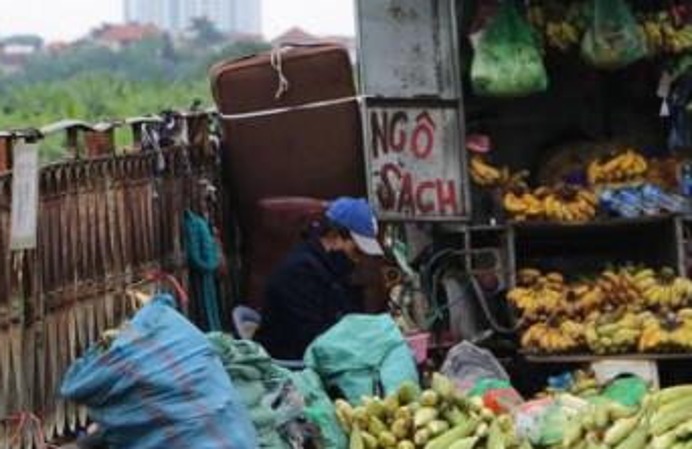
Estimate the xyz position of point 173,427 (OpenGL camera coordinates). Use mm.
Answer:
(-659, -775, -8370)

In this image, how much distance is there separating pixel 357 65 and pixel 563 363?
218 centimetres

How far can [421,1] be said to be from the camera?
12484 millimetres

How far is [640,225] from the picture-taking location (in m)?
12.8

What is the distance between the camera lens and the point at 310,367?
1069 cm

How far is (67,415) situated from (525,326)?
3.76m

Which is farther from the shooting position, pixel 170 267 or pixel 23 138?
pixel 170 267

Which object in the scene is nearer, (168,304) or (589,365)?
(168,304)

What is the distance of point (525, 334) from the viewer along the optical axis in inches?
465

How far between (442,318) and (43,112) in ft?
125

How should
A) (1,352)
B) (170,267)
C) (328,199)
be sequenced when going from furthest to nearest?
(328,199) → (170,267) → (1,352)

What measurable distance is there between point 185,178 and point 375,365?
1.57 metres

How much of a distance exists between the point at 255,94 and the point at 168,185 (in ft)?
6.67

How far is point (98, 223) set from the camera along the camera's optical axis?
9.52m

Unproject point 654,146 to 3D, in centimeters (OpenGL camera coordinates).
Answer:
(192, 48, -1355)

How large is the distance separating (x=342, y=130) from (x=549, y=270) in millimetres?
1556

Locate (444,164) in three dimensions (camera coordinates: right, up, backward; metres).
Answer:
(0.56, 0.34, -12.51)

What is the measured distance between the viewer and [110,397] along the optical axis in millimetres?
8355

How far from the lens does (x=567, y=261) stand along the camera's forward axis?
13466 millimetres

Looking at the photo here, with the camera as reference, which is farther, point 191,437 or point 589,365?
point 589,365

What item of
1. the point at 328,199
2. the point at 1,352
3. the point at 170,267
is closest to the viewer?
the point at 1,352

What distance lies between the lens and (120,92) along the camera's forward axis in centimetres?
5198

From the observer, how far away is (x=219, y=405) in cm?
837
